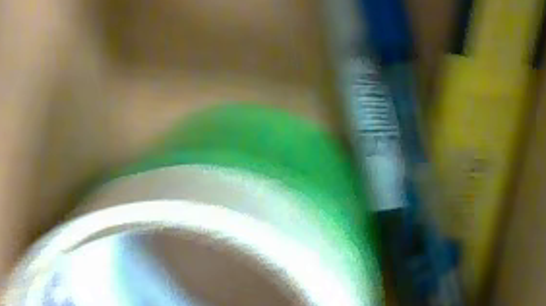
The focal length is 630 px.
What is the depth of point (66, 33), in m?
0.207
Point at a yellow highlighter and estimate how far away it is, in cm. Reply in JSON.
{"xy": [485, 93], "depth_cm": 17.9}
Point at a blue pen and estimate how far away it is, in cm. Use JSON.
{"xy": [390, 33], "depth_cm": 18.1}
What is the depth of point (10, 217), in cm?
23.5
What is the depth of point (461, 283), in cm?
19.4
